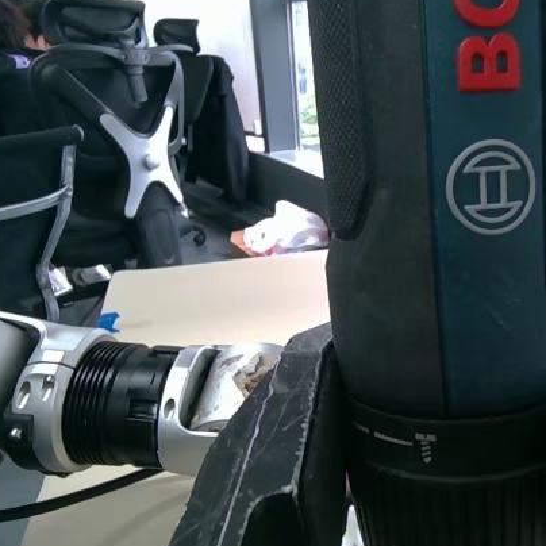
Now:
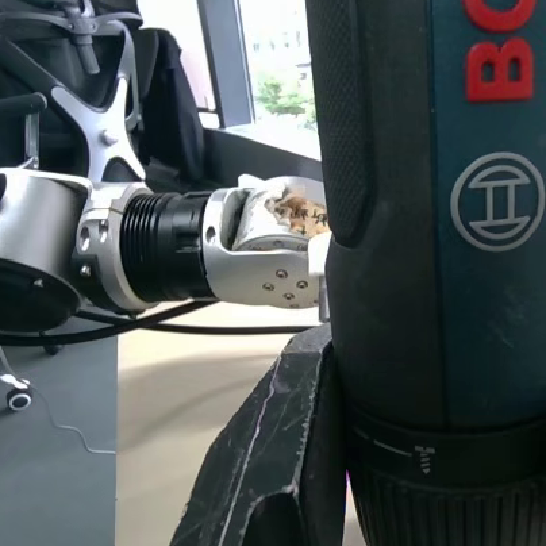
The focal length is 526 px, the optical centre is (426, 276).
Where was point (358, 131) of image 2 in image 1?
on the gripper
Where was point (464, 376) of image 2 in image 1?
moved
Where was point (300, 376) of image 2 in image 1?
on the gripper
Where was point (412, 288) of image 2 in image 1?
moved
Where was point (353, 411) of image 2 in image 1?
on the gripper
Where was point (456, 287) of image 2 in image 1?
moved
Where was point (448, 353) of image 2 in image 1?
moved
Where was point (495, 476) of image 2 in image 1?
on the gripper
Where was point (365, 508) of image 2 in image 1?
on the gripper
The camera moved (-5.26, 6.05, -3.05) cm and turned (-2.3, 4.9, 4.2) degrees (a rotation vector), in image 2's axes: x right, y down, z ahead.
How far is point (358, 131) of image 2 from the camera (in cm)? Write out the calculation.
Match in image 1: it moves with the camera, so can't triangulate
Estimated depth ≈ 6.3 cm
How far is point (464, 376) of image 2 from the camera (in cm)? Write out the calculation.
Match in image 1: it moved, so can't triangulate
Estimated depth ≈ 6.8 cm
